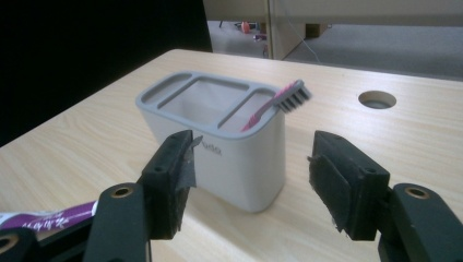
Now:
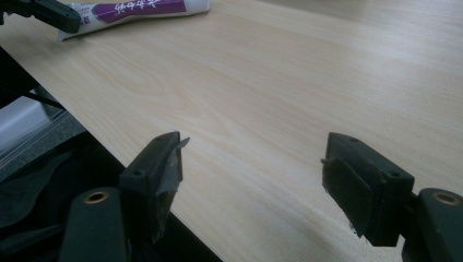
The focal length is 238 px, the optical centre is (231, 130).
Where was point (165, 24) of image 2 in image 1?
hidden
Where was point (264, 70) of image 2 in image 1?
out of view
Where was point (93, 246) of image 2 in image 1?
on the gripper
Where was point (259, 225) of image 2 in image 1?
out of view
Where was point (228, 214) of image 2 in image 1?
out of view
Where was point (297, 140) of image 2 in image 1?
out of view
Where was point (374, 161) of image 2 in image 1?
on the gripper
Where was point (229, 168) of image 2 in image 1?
out of view
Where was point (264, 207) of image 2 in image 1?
out of view
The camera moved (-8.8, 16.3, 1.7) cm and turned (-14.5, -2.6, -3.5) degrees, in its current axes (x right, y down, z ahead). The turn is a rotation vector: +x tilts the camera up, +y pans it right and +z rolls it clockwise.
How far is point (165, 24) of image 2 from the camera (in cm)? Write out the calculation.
In image 1: hidden, so can't triangulate
Depth by eye ≈ 27.7 cm
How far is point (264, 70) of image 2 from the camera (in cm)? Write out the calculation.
In image 1: out of view, so can't triangulate
Depth by eye ≈ 20.2 cm
